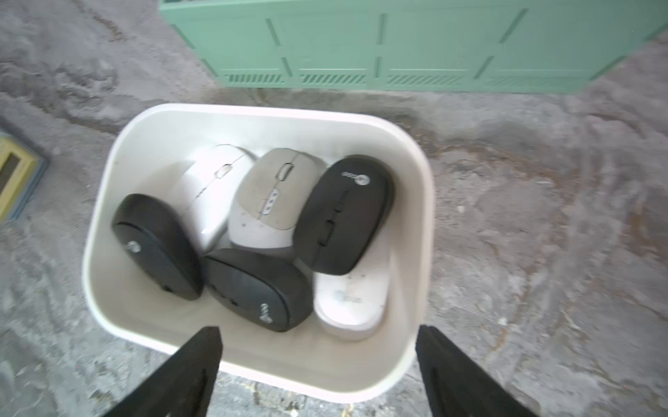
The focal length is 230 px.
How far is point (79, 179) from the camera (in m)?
0.280
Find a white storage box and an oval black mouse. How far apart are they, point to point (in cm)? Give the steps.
White storage box: pixel (124, 304), depth ≈ 18.3 cm
Oval black mouse: pixel (147, 226), depth ≈ 18.2 cm
Offset in the image plane ≈ 6.1 cm
Depth offset = 18.3 - 18.2 = 0.1 cm
Straight-line distance = √(offset in the image plane² + depth offset²) = √(6.1² + 0.1²) = 6.1 cm
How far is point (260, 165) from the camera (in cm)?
21.0
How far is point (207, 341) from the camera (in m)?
0.084
